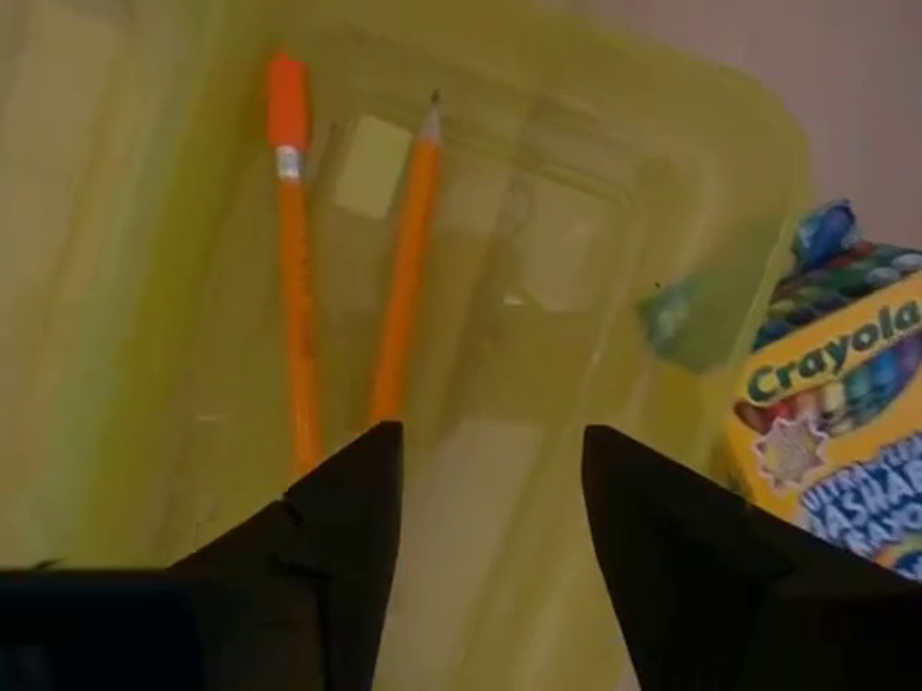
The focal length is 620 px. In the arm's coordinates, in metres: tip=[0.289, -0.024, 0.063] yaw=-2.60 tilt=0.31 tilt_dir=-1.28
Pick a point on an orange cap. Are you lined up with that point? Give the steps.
Orange cap: at (291, 106)
Where the gripper would land: (463, 405)
Gap right in the picture ≈ -0.044 m
Gap up in the picture ≈ 0.078 m
Picture right, in the arm's axes = (cos(yaw), sin(yaw)) = (cos(-2.60), sin(-2.60)) = (-0.857, -0.516)
Picture up, in the arm's axes = (-sin(yaw), cos(yaw)) = (0.516, -0.857)
Move = gap right × picture right + gap up × picture up = -0.044 × (-0.857, -0.516) + 0.078 × (0.516, -0.857) = (0.078, -0.044) m
Goal = tip + move = (0.289, -0.024) + (0.078, -0.044) = (0.367, -0.068) m
Distance to move = √(0.078² + (-0.044)²) = 0.090 m
Lined up (within 0.02 m)? 0.090 ≥ 0.02, so no
